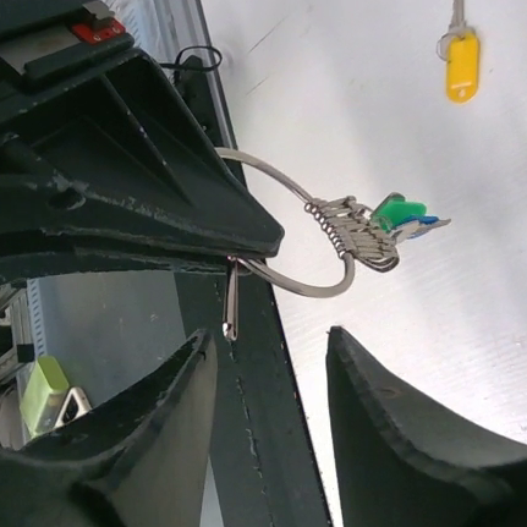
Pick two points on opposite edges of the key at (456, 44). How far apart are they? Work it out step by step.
True size ~ 2.7 cm
Endpoints: (439, 44), (478, 44)
Size in pixels = 478 - 439 = 39 px
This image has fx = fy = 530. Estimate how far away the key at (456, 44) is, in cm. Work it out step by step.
Distance from the camera = focal length * true size / size in pixels = 530 * 2.7 / 39 = 36.7 cm
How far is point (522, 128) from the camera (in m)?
0.342
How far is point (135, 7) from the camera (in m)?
0.675
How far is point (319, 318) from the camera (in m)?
0.445
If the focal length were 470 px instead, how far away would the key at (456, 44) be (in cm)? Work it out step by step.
Distance from the camera = focal length * true size / size in pixels = 470 * 2.7 / 39 = 32.5 cm
